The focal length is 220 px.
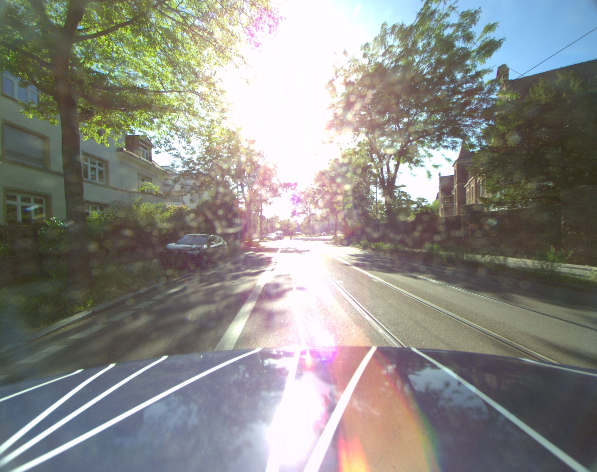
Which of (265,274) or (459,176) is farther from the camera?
(459,176)

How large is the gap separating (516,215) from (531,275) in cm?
540

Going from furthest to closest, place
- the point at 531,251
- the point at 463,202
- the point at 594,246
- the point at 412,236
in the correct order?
the point at 463,202 → the point at 412,236 → the point at 531,251 → the point at 594,246

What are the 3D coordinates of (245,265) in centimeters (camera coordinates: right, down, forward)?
(-282, 159, 1190)

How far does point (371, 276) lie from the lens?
8.29 m

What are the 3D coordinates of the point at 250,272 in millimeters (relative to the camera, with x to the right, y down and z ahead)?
(-2073, 1588, 9691)

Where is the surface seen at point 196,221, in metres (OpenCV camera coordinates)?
(-10.49, -1.50, 22.83)

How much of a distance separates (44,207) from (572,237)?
2438 cm

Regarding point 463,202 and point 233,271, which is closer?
point 233,271

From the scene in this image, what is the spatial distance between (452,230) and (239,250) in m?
15.0

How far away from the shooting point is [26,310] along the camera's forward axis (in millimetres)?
4183

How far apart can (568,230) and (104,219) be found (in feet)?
63.0

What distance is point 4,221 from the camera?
10461 millimetres

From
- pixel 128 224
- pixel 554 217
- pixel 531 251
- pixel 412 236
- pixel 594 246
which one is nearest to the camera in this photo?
pixel 594 246

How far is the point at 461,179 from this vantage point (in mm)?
54804

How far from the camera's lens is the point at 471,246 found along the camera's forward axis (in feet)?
41.1

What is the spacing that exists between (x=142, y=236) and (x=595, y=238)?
1990 cm

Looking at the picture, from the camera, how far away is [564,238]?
8.27 meters

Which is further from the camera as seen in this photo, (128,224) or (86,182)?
(86,182)

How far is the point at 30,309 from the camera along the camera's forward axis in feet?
14.0

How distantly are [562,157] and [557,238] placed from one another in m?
5.53

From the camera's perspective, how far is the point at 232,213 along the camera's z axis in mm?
30983

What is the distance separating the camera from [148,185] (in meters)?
19.3
